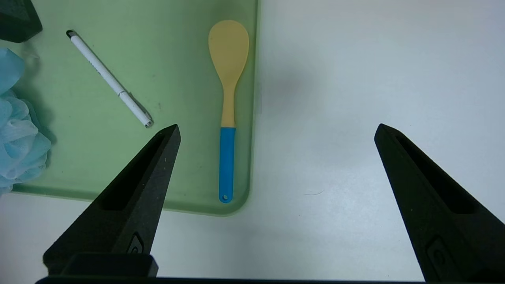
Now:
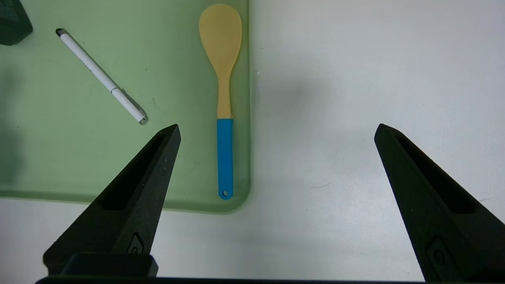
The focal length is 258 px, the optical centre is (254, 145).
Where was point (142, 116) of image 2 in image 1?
[148, 119]
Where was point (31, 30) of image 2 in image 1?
[41, 29]
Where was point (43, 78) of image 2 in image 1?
[51, 77]
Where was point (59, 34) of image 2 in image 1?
[69, 36]
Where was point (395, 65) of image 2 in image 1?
[389, 86]
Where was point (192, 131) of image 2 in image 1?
[196, 137]
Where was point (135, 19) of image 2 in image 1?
[146, 27]
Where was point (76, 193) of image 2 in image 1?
[79, 190]
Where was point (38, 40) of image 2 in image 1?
[47, 39]
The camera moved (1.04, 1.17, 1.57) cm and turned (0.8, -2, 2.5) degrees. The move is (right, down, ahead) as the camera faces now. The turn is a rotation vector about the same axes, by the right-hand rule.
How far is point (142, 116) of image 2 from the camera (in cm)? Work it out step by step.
Match in image 1: (148, 119)
Lens distortion: small
With the camera's turn undone = (148, 119) rotated by (-0.8, 2, -2.5) degrees = (158, 127)
Parallax in x = 158 − 142 = 16 px
Pixels from centre = 158 − 254 = -96 px
Depth = (focal length × move right − pixels from centre × move ahead) / parallax = (258 × 1.04 − (-96) × 1.57) / 16 = (268.32 − (-150.72)) / 16 = 419.04 / 16 = 26.2 cm
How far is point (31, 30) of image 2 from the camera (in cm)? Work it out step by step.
Match in image 1: (41, 29)
Lens distortion: small
With the camera's turn undone = (41, 29) rotated by (-0.8, 2, -2.5) degrees = (52, 45)
Parallax in x = 52 − 31 = 21 px
Pixels from centre = 52 − 254 = -202 px
Depth = (focal length × move right − pixels from centre × move ahead) / parallax = (258 × 1.04 − (-202) × 1.57) / 21 = (268.32 − (-317.14)) / 21 = 585.46 / 21 = 27.9 cm
